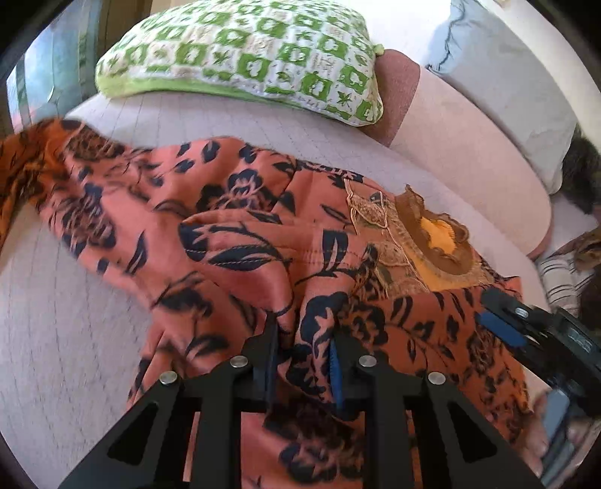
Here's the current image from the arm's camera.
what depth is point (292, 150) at 0.269 m
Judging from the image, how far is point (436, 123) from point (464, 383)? 0.482 m
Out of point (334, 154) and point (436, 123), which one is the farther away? point (436, 123)
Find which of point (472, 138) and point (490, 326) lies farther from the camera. point (472, 138)
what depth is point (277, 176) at 0.200 m
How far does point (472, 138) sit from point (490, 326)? 0.433 m
